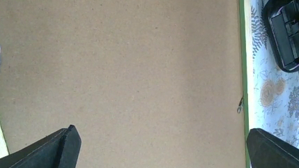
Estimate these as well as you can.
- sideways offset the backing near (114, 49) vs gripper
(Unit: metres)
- 0.047 m to the left
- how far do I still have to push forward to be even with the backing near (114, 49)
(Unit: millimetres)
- around 132 mm
